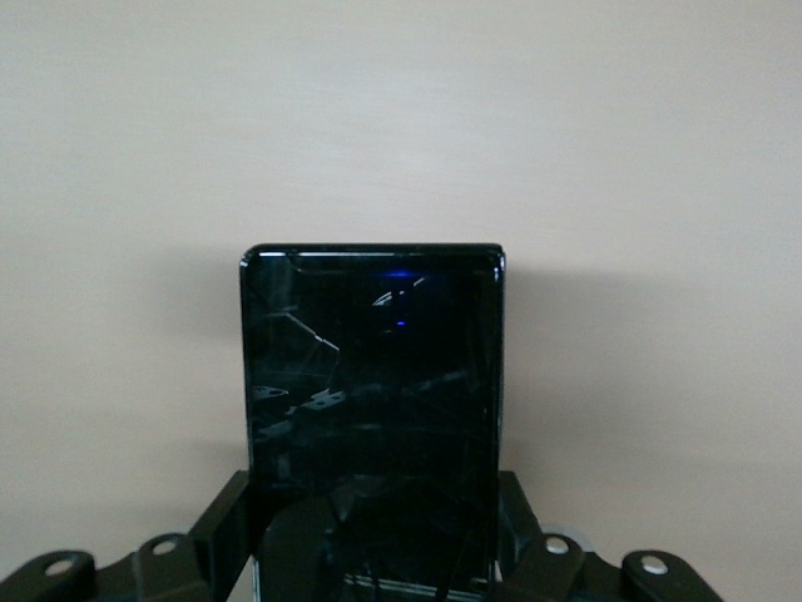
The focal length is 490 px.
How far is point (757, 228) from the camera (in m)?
0.174
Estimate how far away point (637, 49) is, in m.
0.164
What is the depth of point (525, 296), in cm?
18.0
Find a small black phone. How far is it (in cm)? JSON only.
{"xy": [371, 341], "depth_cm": 12.4}
